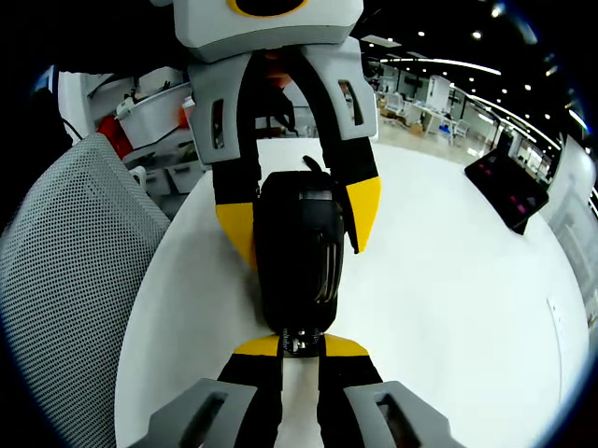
Checking: how far is the tape measure seen at (297,253) from my camera right now? Give it in centimetres. Answer: The depth is 9.7 centimetres.
For this image, determine the depth of the surface at (428,214). Give it in centimetres. Answer: The depth is 22.5 centimetres.
Now determine: the surface at (380,298) or the hook seen at (299,341), which is farther from the camera? Answer: The surface at (380,298) sits farther back.
Tell me the distance from the viewpoint to the surface at (158,343). Give it in centimetres. Answer: About 11.2 centimetres from the camera.
From where this photo was taken, how far away is the surface at (188,339)? Give it in centimetres. Answer: Depth: 12.0 centimetres.
